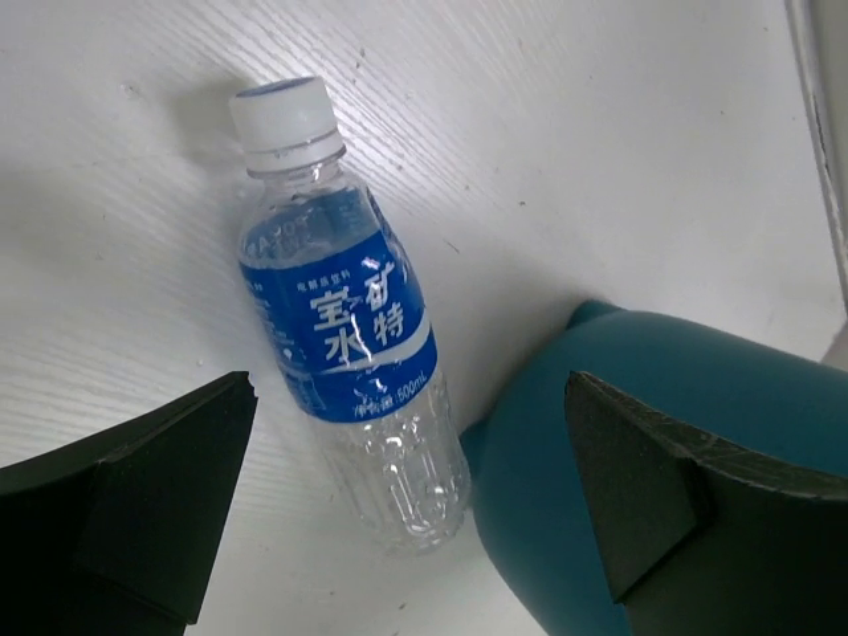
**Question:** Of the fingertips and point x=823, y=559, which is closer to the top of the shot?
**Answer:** the fingertips

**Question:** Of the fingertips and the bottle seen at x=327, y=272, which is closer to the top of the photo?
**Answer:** the bottle seen at x=327, y=272

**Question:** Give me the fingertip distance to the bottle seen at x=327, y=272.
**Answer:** around 4 centimeters

